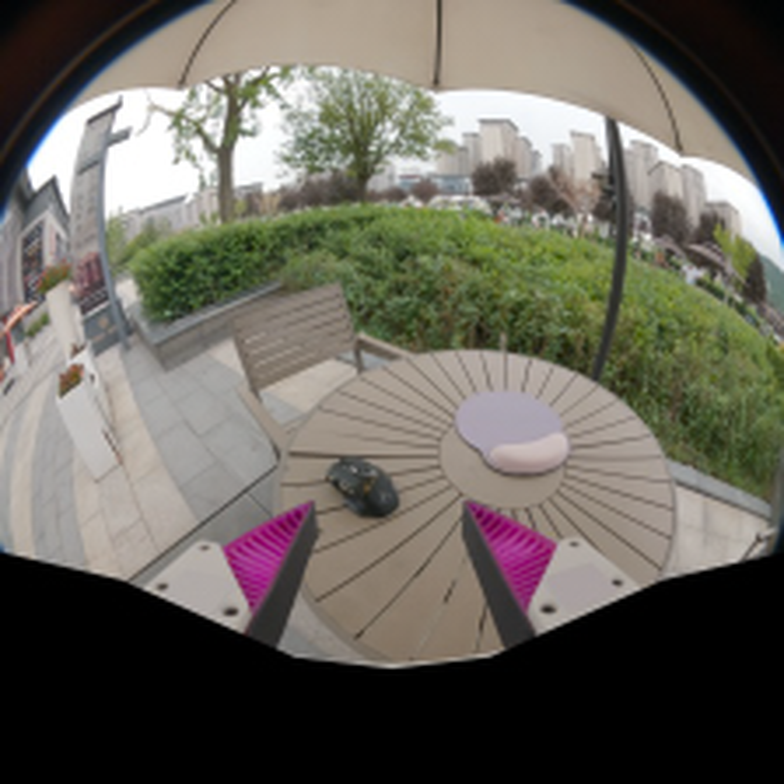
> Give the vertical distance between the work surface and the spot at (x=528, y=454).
2.4 centimeters
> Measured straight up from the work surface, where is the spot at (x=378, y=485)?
3.7 centimeters
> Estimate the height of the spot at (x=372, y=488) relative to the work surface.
3.8 centimeters
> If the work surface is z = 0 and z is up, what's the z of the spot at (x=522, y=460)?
2.0 centimeters
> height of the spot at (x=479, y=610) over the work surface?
0.0 centimeters
